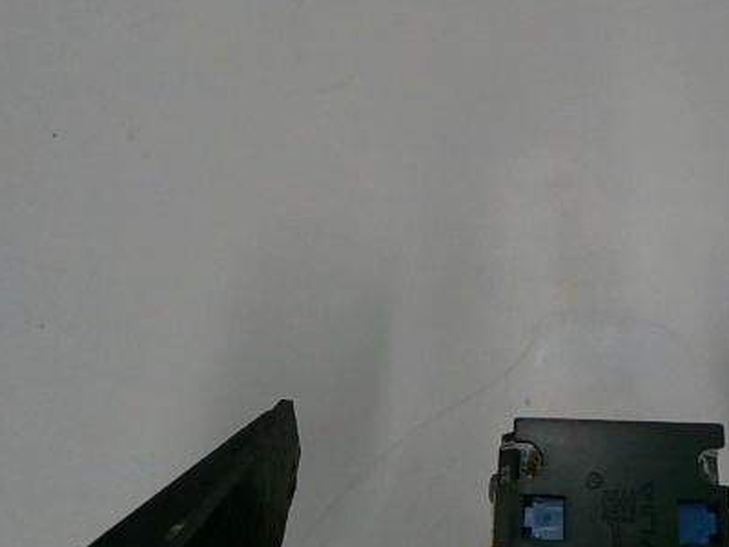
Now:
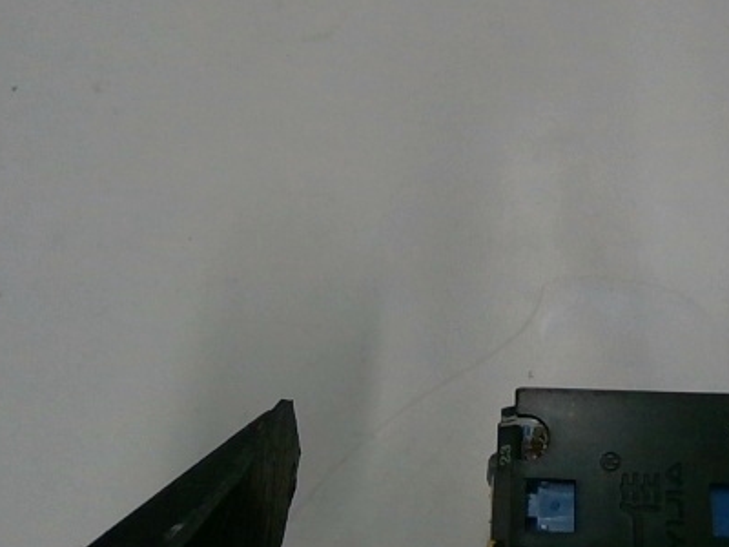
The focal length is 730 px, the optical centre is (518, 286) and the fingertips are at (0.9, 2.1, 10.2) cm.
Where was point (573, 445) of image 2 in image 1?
[563, 466]
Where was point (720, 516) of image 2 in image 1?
[686, 527]
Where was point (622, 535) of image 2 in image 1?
[603, 542]
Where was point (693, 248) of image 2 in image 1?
[677, 285]
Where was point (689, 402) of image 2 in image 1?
[661, 430]
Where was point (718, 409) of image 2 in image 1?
[685, 436]
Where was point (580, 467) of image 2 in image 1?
[568, 485]
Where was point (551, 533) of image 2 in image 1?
[543, 540]
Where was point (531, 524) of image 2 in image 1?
[526, 533]
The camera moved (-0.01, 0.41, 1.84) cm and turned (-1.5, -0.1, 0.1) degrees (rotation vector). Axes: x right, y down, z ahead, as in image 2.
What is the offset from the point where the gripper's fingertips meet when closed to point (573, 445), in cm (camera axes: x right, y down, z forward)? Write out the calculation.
In image 1: (563, 466)
Lens distortion: small
With the camera's turn undone = (563, 466) rotated by (1.5, 0.1, -0.1) degrees = (564, 446)
Parallax in x = 564 - 573 = -9 px, too small to triangulate
Estimated depth ≈ 9.6 cm
Right of the camera = (x - centre x) * depth / focal length = (573 - 518) * 9.6 / 730 = 0.7 cm
Down from the camera = (y - centre y) * depth / focal length = (445 - 286) * 9.6 / 730 = 2.1 cm
Offset = (right, down, depth) - fingertips = (0.7, 2.1, 9.6) - (0.9, 2.1, 10.2) = (-0.2, 0.0, -0.6) cm
If I closed now, would that point be between the fingertips? yes
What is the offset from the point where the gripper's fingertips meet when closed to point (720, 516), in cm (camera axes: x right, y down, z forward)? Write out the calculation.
In image 1: (686, 527)
Lens distortion: small
With the camera's turn undone = (686, 527) rotated by (1.5, 0.1, -0.1) degrees = (686, 506)
Parallax in x = 686 - 720 = -34 px
Pixels from centre = 686 - 518 = 168 px
Depth = (focal length * move right - pixels from centre * move ahead) / parallax = (730 * (-0.01) - 168 * 1.84) / (-34) = (-7.3 - 309.12) / (-34) = -316.42 / (-34) = 9.3 cm
Right of the camera = (x - centre x) * depth / focal length = (720 - 518) * 9.3 / 730 = 2.6 cm
Down from the camera = (y - centre y) * depth / focal length = (516 - 286) * 9.3 / 730 = 2.9 cm
Offset = (right, down, depth) - fingertips = (2.6, 2.9, 9.3) - (0.9, 2.1, 10.2) = (1.7, 0.8, -0.9) cm
If I closed now, would that point be between the fingertips? yes
